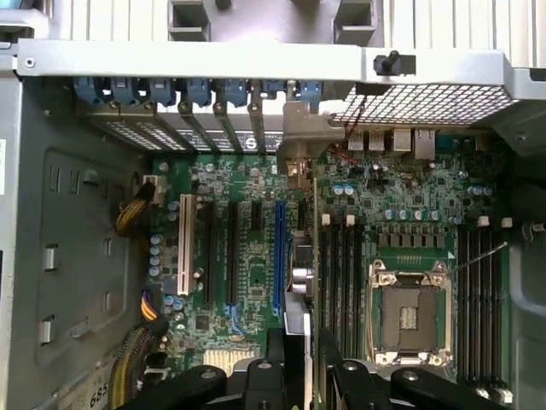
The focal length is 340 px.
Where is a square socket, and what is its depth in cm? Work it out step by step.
Pixel: (409, 312)
Opposite edges: (378, 312), (450, 313)
Span in pixels = √((450 − 378)² + (313 − 312)²) = 72 px
Physical span ≈ 6.5 cm
Distance = focal length × physical span / span in pixels = 340 × 6.5 / 72 = 30.7 cm
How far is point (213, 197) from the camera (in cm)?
30.2
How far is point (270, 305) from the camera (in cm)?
29.6
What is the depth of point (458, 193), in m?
0.301
